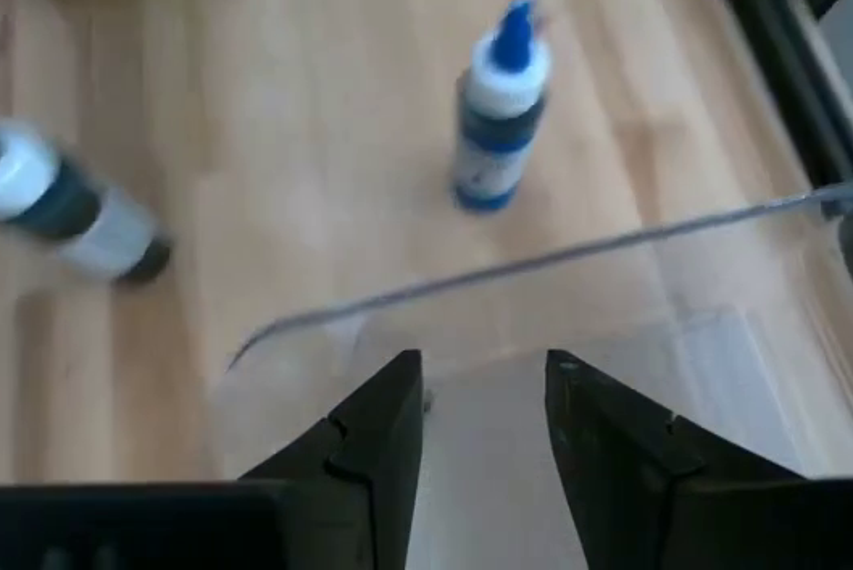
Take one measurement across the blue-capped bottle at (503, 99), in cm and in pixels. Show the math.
Actual size ≈ 3.2 cm
Endpoints: (457, 95), (543, 104)
Size in the image = √((543 - 457)² + (104 - 95)²) = 86 px
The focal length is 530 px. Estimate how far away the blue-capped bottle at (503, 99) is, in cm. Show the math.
Depth = focal length · actual size / size in the image = 530 · 3.2 / 86 = 19.7 cm
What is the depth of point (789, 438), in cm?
23.7
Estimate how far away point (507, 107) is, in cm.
18.6
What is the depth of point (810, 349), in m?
0.249
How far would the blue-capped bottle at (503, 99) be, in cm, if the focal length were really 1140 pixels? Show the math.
Depth = focal length · actual size / size in the image = 1140 · 3.2 / 86 = 42.4 cm
